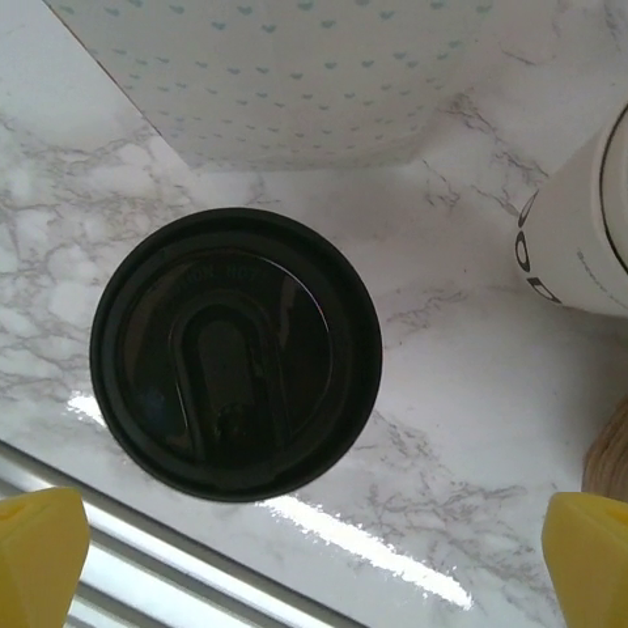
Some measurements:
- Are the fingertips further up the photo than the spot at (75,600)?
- Yep.
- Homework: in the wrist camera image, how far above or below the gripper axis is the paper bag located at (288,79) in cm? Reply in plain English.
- In the end effector frame, the vertical misalignment between the approach axis and the paper bag located at (288,79) is 7.0 cm up.
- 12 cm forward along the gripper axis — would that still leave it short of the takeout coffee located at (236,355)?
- Nope.
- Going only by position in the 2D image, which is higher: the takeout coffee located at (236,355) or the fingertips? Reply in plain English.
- In the 2D image, the takeout coffee located at (236,355) appears higher than the fingertips.
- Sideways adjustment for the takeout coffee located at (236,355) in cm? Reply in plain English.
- The sideways correction needed to align the end effector with the takeout coffee located at (236,355) is 2.2 cm to the left.
